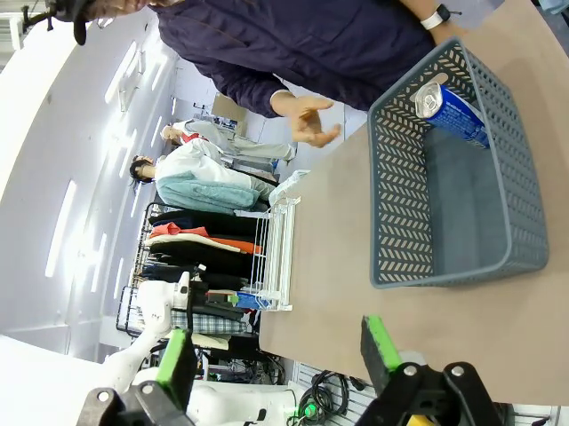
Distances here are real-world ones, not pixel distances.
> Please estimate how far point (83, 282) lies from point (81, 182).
Best guess: 4.0 ft.
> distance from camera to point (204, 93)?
I'd say 17.0 ft.
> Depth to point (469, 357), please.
Depth: 1.2 ft.
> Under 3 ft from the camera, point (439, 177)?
Yep.
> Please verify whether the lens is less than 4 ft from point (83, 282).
Nope.
